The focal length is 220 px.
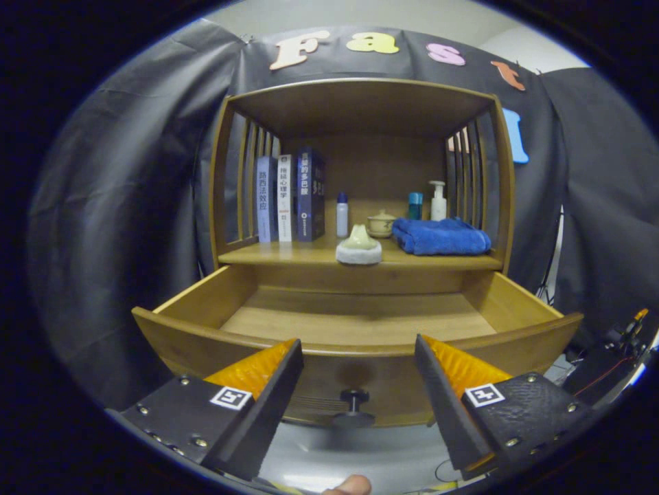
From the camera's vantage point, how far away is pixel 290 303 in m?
0.457

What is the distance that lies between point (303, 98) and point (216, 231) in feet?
1.185

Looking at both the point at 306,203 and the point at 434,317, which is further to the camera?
the point at 306,203

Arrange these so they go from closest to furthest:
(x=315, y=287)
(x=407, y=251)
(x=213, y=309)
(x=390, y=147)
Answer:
1. (x=213, y=309)
2. (x=407, y=251)
3. (x=315, y=287)
4. (x=390, y=147)

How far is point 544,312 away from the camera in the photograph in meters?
0.180

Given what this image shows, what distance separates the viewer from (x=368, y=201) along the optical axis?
66.7 centimetres

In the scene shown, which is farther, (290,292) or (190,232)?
(190,232)

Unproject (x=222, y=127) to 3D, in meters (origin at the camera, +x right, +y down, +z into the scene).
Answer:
(-0.225, -0.272, 0.349)

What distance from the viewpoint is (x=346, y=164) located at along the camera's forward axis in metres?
0.655

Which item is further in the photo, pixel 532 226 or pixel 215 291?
pixel 532 226

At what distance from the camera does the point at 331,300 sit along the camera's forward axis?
1.536 feet

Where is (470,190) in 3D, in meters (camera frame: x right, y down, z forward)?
(0.337, -0.167, 0.455)

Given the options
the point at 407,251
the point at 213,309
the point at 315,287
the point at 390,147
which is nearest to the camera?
the point at 213,309

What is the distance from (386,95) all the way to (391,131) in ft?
0.747

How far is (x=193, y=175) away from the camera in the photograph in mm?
669

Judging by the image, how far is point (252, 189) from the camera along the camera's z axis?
515 mm

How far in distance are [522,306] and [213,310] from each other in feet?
1.639

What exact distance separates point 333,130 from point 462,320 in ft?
2.165

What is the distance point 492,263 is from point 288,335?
377mm

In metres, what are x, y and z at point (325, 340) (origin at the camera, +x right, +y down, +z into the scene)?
(-0.011, 0.166, 0.325)

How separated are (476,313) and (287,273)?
16.71 inches

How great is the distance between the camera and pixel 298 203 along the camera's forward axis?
0.541 metres

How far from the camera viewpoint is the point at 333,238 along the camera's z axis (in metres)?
0.602
